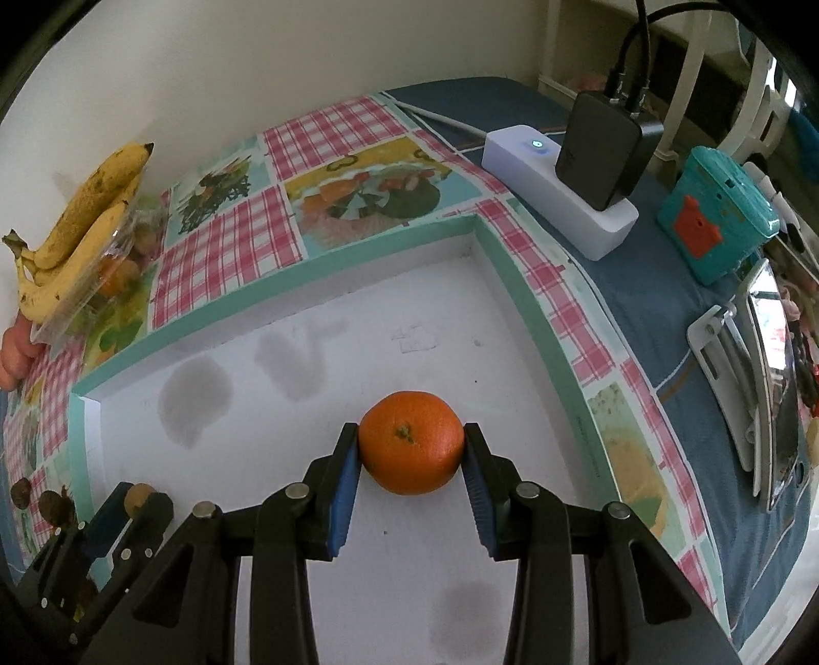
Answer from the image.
Q1. I need the width of the orange at 410,437.
A1. about 3.7 centimetres

